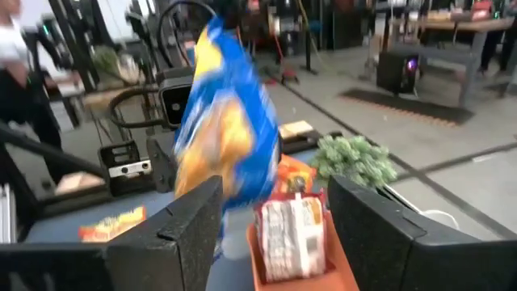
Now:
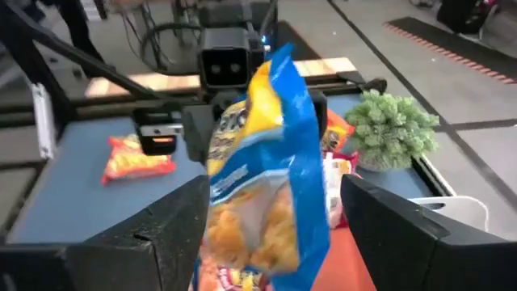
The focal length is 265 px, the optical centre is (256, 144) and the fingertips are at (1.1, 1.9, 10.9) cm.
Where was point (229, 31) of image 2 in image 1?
[184, 78]
